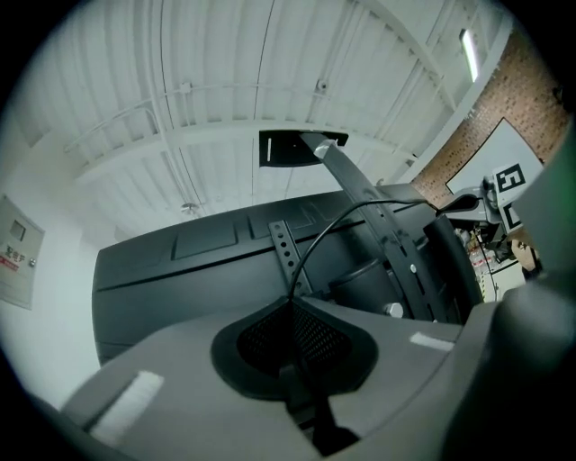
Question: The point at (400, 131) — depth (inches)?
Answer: 64.4 in

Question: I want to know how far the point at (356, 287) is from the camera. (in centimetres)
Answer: 9.0 cm

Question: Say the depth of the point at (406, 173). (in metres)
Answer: 2.661 m

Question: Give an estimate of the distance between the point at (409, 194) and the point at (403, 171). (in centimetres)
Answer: 367.6 cm

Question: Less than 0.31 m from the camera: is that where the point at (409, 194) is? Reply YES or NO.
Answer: NO

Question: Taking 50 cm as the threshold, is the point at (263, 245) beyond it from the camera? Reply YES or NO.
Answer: NO

